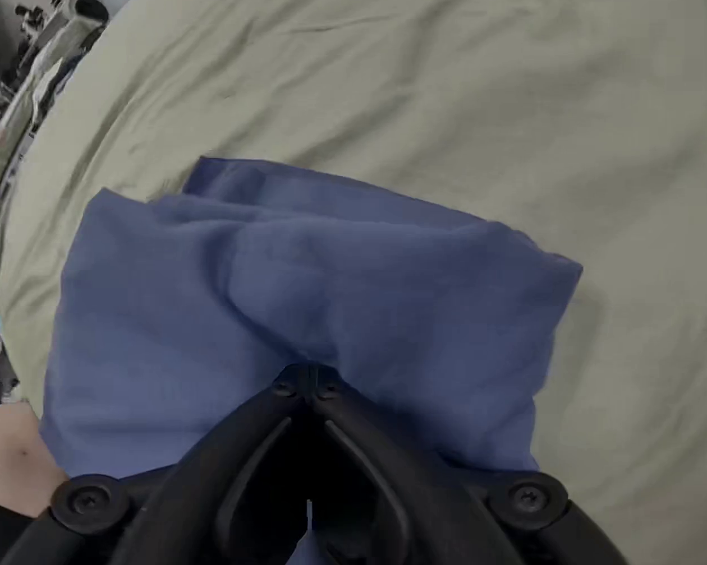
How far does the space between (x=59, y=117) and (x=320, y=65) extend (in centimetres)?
61.8

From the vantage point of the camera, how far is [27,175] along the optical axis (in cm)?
36.5

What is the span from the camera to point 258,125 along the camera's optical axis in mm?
151

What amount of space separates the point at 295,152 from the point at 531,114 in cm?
10.6

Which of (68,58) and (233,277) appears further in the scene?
(68,58)

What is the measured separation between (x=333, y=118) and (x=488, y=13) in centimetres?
10.9

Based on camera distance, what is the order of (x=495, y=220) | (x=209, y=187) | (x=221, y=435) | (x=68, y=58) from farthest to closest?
(x=68, y=58), (x=209, y=187), (x=495, y=220), (x=221, y=435)

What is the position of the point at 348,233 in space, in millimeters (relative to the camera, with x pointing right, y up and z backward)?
(-2, 15, -101)

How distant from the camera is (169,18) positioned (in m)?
0.270

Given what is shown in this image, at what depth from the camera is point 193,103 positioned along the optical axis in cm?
17.9

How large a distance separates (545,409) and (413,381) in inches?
1.86

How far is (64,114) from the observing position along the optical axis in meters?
0.355

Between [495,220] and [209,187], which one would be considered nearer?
[495,220]

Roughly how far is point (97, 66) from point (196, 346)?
63.2 centimetres

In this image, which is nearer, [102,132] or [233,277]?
[233,277]

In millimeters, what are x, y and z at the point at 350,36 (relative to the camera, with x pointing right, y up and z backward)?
(3, 140, -146)

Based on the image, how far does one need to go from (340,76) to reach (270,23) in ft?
0.346

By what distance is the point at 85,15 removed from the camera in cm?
123.3

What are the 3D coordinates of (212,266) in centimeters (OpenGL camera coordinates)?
(-5.3, 0.5, -11.2)

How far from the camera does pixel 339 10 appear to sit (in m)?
0.156

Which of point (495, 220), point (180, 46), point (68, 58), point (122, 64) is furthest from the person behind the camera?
point (68, 58)

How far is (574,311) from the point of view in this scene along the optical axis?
90 mm

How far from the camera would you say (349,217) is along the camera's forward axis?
0.381 ft
